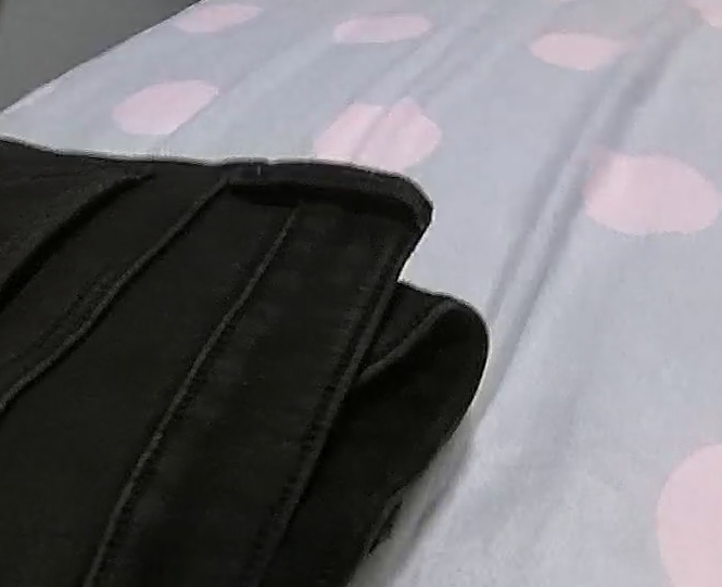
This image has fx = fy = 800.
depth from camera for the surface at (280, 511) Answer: 15.0 cm.
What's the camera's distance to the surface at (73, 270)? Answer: 20.3 cm.
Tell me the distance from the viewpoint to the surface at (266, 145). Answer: 39.6 cm.
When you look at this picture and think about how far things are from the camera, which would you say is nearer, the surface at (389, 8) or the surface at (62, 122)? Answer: The surface at (62, 122).
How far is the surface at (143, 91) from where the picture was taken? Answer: 48.1 cm.
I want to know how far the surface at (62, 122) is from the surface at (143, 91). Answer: 5.4 cm.
